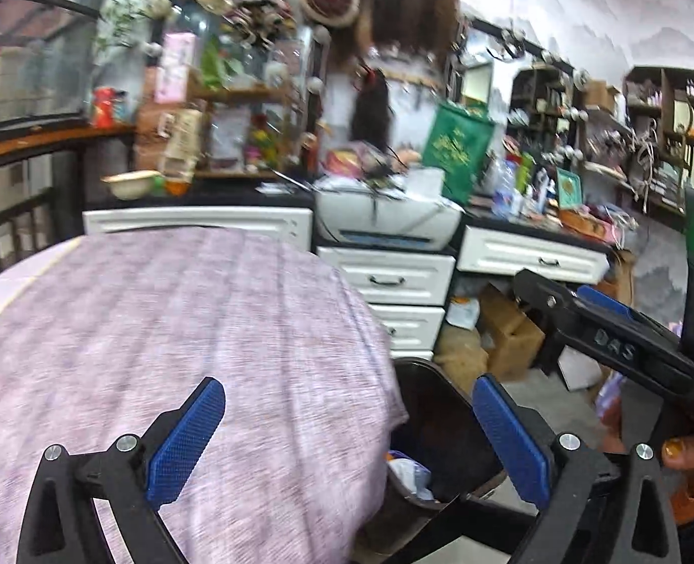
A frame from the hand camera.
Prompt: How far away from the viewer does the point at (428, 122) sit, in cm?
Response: 112.7 cm.

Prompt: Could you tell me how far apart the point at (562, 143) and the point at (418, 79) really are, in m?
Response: 0.852 m.

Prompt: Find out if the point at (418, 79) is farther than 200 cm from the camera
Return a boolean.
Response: False

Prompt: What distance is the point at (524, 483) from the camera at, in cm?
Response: 6.3 cm.

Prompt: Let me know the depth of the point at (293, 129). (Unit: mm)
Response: 1032 mm.

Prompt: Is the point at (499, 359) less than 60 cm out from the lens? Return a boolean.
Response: False

